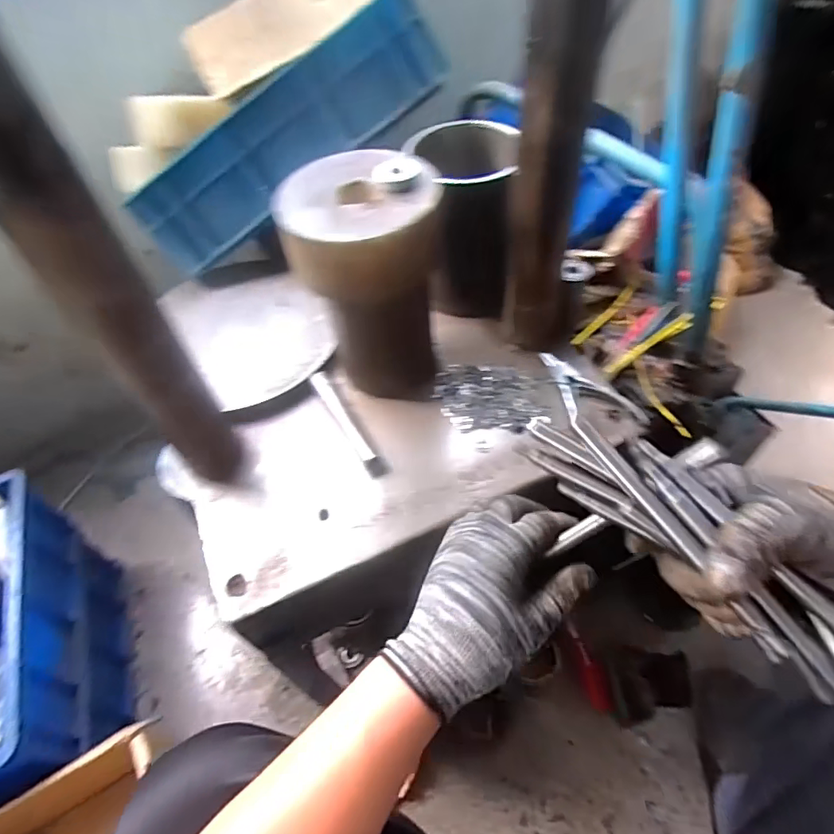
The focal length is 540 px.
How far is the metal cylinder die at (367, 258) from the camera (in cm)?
57.8
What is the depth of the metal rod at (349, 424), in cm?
59.5
